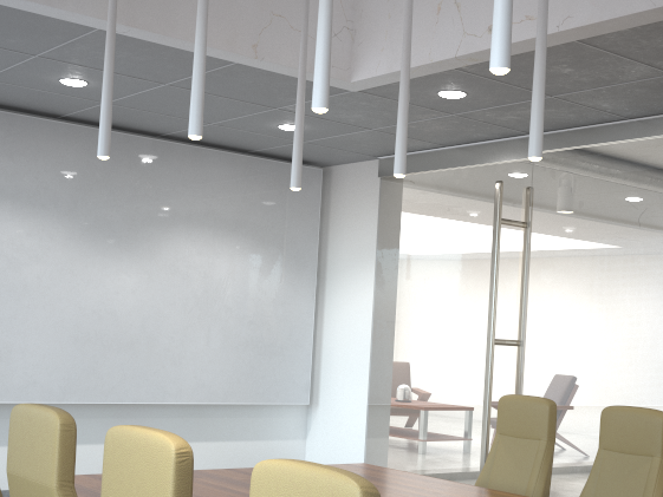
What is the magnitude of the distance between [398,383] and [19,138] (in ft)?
13.4

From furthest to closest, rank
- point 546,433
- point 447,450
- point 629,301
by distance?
point 447,450
point 629,301
point 546,433

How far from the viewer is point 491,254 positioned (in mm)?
9175

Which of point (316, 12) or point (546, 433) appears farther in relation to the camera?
point (316, 12)

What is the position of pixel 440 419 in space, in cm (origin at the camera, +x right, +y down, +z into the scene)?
(99, 156, 946)

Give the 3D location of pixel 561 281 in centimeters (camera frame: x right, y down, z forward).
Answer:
(188, 27, 852)

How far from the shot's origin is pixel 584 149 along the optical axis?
849cm

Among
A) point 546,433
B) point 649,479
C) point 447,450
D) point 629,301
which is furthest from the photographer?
point 447,450

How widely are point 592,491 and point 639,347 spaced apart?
2.29 metres

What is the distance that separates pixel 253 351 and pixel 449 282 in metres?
2.18

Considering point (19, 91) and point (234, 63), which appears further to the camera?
point (19, 91)

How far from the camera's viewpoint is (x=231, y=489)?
5284 millimetres

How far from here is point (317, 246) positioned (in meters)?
11.0

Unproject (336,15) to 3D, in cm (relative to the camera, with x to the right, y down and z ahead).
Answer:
(3, -161, 738)

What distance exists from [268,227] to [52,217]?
2279 mm

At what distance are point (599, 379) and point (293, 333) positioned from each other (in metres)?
3.62

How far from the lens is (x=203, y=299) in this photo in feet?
33.2

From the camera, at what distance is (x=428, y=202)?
32.4 ft

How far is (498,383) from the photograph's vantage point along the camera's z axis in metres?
8.95

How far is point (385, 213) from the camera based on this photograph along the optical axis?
1036 centimetres

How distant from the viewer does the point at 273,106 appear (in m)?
8.45

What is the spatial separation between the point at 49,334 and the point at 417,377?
3.36 meters

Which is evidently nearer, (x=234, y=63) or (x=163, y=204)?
(x=234, y=63)
